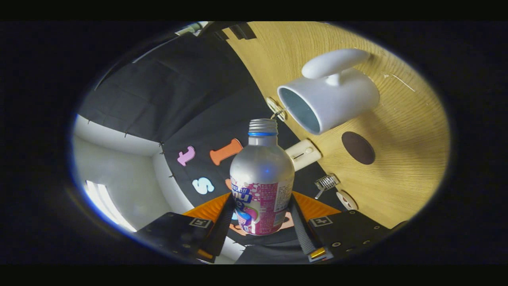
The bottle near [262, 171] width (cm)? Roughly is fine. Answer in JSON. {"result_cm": 6}
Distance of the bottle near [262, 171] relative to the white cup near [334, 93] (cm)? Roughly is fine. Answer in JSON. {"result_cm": 9}
